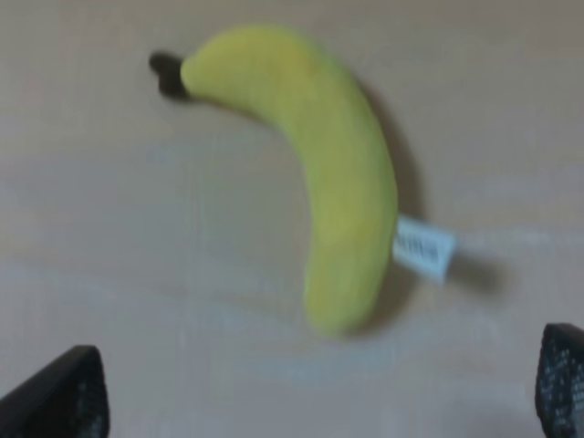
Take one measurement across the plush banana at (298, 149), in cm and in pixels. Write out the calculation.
True span ≈ 16.7 cm
Opposite edges: (223, 33), (383, 278)
Span in the image = √((383 - 223)² + (278 - 33)²) = 293 px
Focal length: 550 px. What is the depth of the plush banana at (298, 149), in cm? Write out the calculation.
Depth = focal length × true span / span in the image = 550 × 16.7 / 293 = 31.3 cm
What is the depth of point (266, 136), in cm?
32.7
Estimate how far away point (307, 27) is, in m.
0.33
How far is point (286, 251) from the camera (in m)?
0.32
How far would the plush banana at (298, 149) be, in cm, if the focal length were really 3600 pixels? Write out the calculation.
Depth = focal length × true span / span in the image = 3600 × 16.7 / 293 = 205.2 cm
